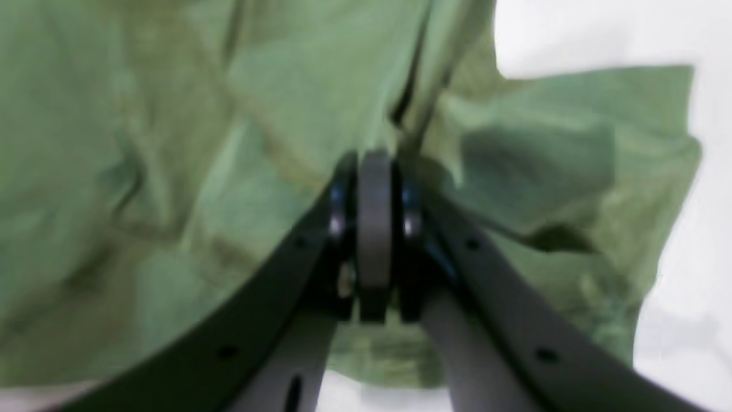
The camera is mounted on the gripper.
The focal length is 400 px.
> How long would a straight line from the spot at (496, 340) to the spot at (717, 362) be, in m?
about 0.164 m
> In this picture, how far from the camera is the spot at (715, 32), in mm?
about 128 mm
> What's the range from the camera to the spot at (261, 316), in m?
about 0.066 m
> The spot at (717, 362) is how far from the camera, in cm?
about 15.6 cm
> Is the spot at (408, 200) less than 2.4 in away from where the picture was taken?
no
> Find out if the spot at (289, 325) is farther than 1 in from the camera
yes
